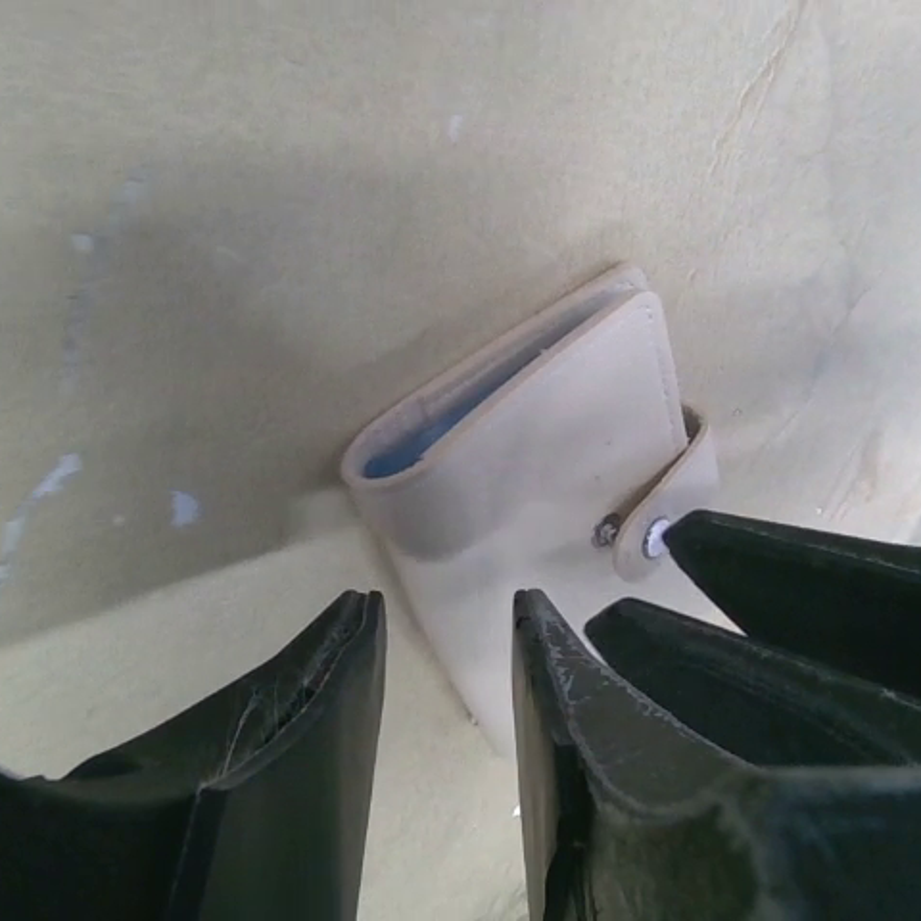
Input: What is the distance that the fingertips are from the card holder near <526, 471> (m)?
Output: 0.032 m
